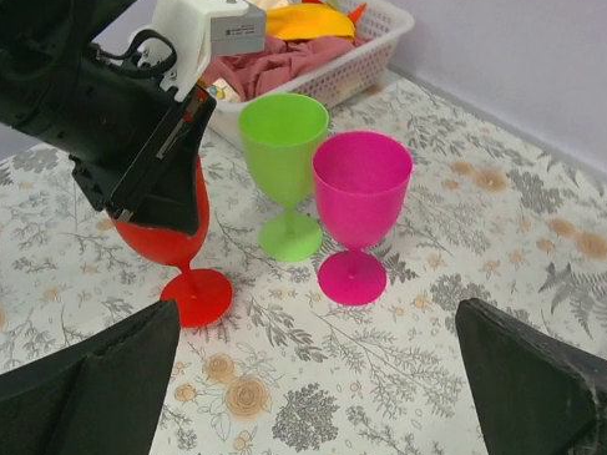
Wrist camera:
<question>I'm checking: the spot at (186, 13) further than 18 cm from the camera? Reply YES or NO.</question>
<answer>YES</answer>
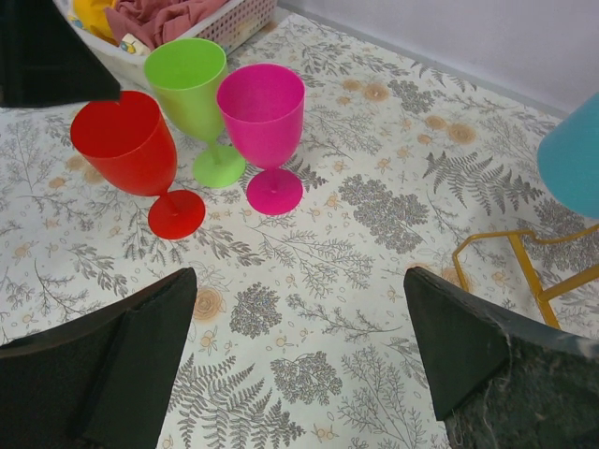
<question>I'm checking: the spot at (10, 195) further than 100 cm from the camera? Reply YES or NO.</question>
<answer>NO</answer>
